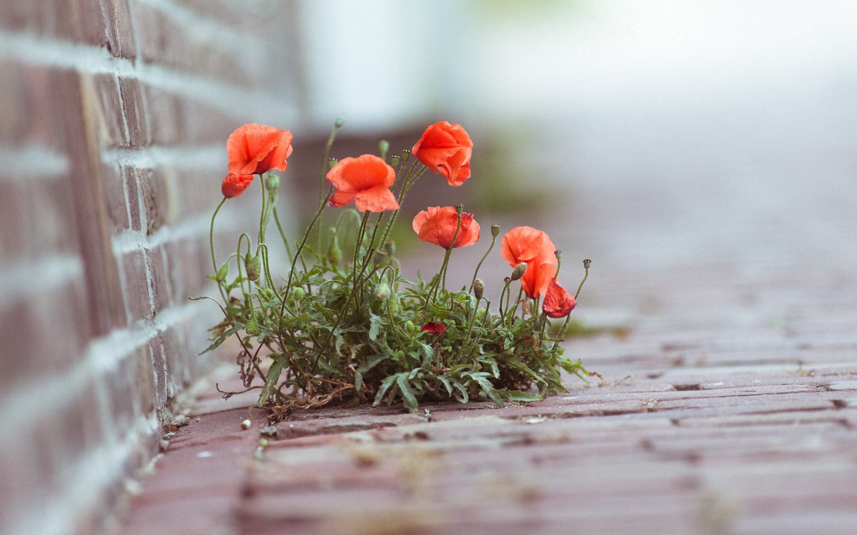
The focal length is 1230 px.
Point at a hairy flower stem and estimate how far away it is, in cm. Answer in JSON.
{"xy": [301, 247], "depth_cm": 108.6}
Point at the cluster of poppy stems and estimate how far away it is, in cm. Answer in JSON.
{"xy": [428, 223], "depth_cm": 108.4}
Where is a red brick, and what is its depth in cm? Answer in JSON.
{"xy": [136, 285], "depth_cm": 105.7}
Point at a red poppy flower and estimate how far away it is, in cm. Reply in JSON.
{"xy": [364, 183], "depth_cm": 100.8}
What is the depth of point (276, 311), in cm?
110.2
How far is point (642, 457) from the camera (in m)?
0.95
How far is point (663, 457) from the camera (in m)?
0.95
